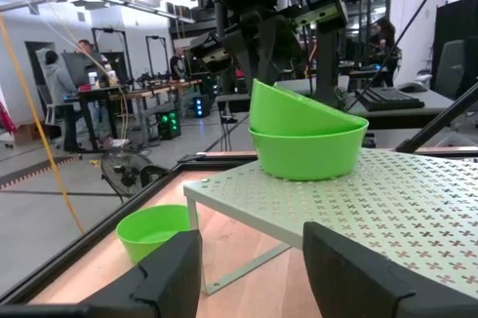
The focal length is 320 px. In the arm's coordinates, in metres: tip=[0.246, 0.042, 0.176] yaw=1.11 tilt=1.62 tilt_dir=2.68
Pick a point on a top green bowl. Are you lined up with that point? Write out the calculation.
Top green bowl: at (304, 105)
Going straight down, the gripper lands: below the picture
Gap right in the picture ≈ 0.070 m
Gap up in the picture ≈ 0.197 m
Picture right, in the arm's axes = (cos(yaw), sin(yaw)) = (cos(1.11), sin(1.11)) = (0.445, 0.896)
Picture up, in the arm's axes = (-sin(yaw), cos(yaw)) = (-0.896, 0.445)
Move = gap right × picture right + gap up × picture up = 0.070 × (0.445, 0.896) + 0.197 × (-0.896, 0.445) = (-0.145, 0.150) m
New position = tip + move = (0.246, 0.042) + (-0.145, 0.150) = (0.101, 0.192) m
Length of the move = √((-0.145)² + 0.150²) = 0.209 m
Lined up (within 0.02 m)? 0.209 ≥ 0.02, so no
